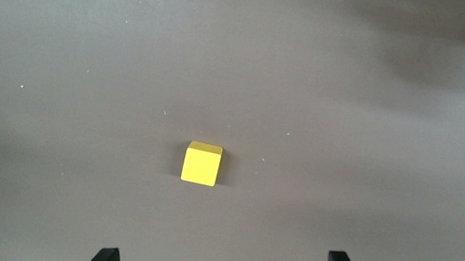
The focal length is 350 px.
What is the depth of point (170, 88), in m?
0.535
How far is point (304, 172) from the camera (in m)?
0.557
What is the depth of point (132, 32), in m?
0.521
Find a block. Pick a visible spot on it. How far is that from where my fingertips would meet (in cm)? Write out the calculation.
Where the fingertips would meet: pixel (227, 259), depth ≈ 16.4 cm
Block: pixel (202, 162), depth ≈ 50.6 cm
Forward = object depth - fingertip depth = 50.6 - 16.4 = 34.2 cm
Right of the fingertips ≈ -5.8 cm
Down from the fingertips ≈ -1.4 cm
Distance = √(forward² + right² + down²) = √(34.2² + (-5.8)² + (-1.4)²) = 34.7 cm
